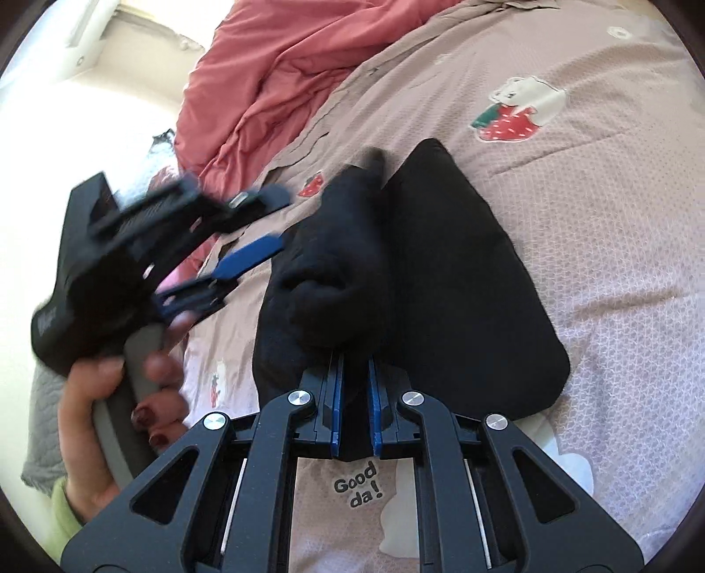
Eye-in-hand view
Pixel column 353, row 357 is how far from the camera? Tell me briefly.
Estimated at 11.4 cm.
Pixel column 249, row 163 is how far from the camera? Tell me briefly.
Estimated at 53.4 cm.
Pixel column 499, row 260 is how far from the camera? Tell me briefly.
Estimated at 13.2 cm.
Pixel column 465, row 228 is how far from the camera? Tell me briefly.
Estimated at 14.9 cm.
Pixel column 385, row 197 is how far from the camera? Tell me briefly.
Estimated at 19.4 cm.
